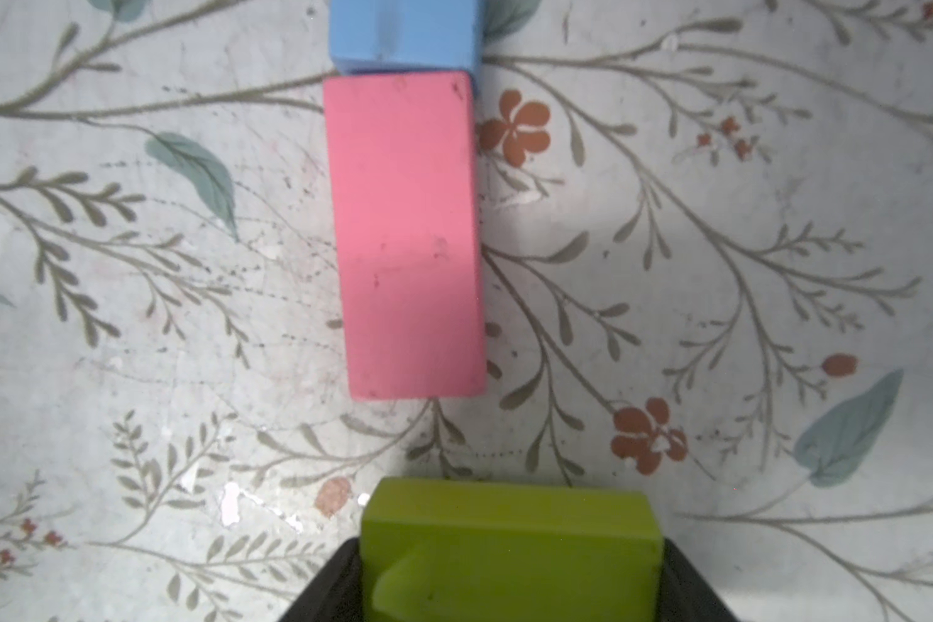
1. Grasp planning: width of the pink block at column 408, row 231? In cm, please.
2.9 centimeters
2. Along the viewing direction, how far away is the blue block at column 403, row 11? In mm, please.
81 millimeters
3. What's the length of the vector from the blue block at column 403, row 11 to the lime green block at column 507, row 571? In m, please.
0.103 meters
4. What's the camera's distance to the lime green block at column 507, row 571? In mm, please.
84 millimeters
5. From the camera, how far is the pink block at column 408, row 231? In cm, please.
8.5 centimeters
